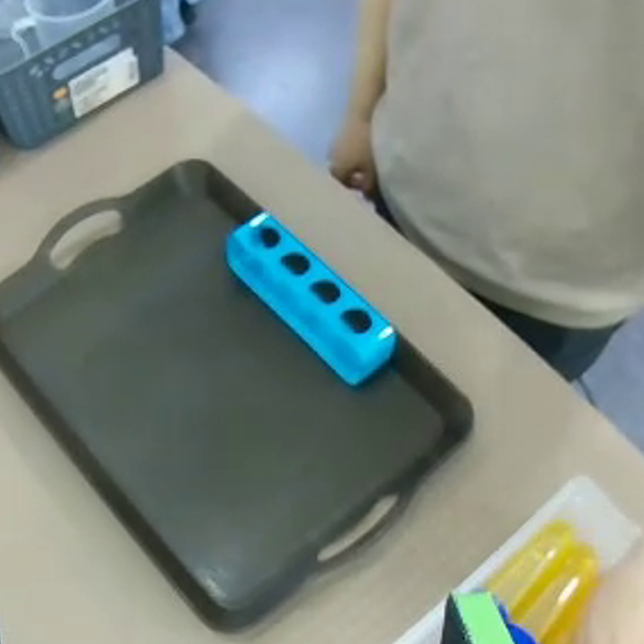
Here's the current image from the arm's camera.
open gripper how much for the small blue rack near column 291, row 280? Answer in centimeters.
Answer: 6.2 centimeters.
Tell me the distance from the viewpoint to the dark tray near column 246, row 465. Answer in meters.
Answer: 0.685 meters.
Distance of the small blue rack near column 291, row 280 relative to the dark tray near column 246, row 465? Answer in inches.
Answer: 6.3 inches.
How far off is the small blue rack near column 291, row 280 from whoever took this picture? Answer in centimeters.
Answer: 69.4 centimeters.
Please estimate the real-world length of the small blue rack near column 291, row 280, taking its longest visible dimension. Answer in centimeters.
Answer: 17.6 centimeters.
